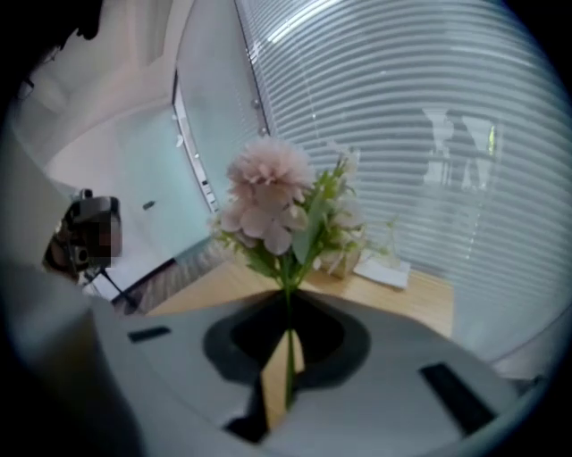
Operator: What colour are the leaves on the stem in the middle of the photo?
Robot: They are green.
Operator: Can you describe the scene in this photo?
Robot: A flower stem with leaves stands upright in front of the camera, framed by the grey and black parts of a gripper. Behind it are a wooden tabletop and a large glass panel with horizontal blinds. A person and a pale, glassy wall can be seen off to the left.
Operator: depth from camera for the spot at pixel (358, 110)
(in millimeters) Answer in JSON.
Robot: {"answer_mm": 207}
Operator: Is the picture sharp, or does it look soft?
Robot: It looks somewhat soft and blurry, with little fine detail.
